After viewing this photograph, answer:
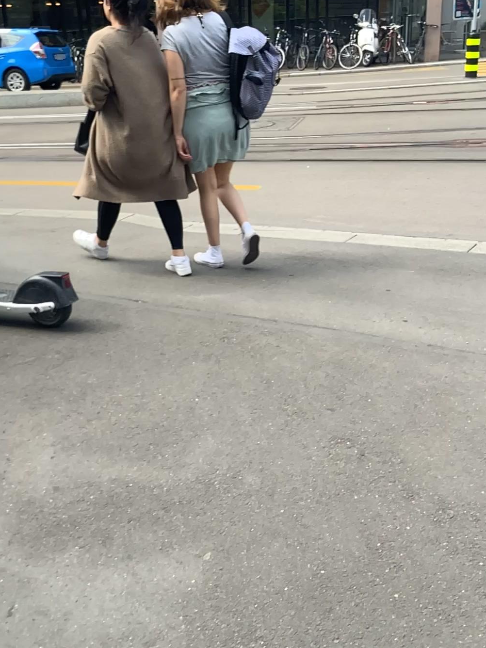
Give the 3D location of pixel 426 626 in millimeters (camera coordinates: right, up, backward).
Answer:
(440, -725, -1907)

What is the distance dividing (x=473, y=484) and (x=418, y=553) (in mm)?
379

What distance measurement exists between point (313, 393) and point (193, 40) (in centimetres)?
216

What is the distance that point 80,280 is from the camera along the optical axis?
14.7ft

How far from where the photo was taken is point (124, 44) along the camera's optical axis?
419 centimetres

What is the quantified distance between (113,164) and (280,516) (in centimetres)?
264

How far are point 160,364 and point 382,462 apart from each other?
1.15m

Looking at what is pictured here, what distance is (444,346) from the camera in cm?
338

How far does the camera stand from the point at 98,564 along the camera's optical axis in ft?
7.12

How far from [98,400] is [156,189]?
1.69 m

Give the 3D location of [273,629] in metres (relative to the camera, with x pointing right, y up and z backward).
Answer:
(0.07, -0.74, -1.92)

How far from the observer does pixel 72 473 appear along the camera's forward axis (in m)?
2.59

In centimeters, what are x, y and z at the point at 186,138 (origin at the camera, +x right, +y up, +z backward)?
(-32, 103, -426)

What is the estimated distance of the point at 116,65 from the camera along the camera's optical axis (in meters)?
4.21

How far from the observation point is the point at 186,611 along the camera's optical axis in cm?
199

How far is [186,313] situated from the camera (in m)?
3.88

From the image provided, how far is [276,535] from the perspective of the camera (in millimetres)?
2252

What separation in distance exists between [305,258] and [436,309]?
1.11m
